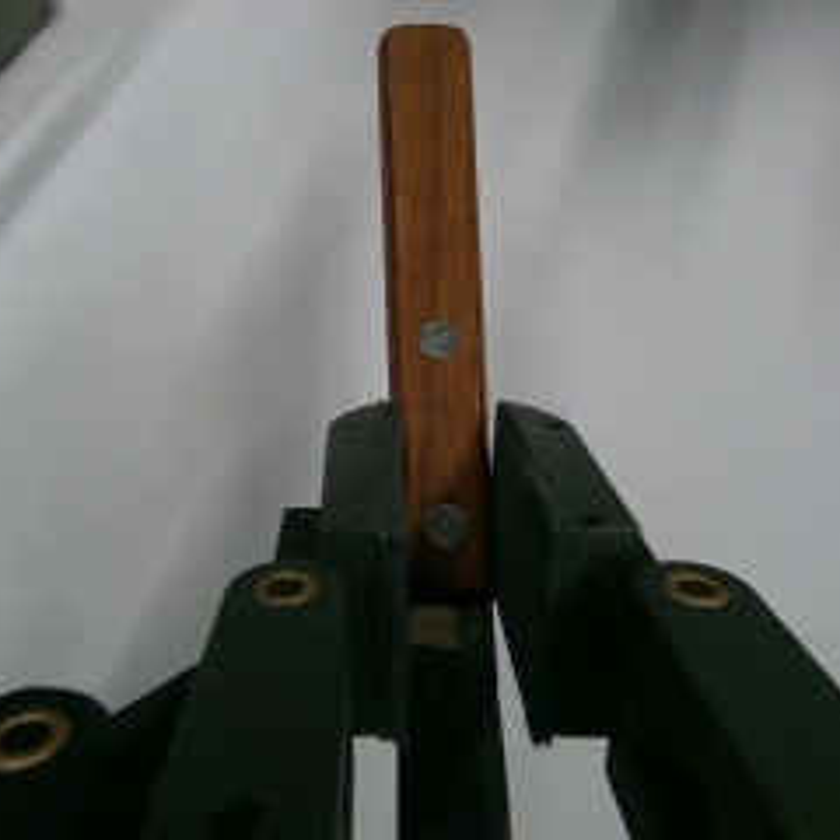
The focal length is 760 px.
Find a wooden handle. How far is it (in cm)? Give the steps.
Position in the image: (435, 351)
Edge pixels: (391, 314), (482, 311)
Apparent span = √((482 - 391)² + (314 - 311)²) = 91 px
Physical span ≈ 1.2 cm
Depth = focal length × physical span / apparent span = 760 × 1.2 / 91 = 10.0 cm
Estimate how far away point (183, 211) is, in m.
0.192
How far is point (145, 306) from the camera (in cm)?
17.9
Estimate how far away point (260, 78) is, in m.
0.216
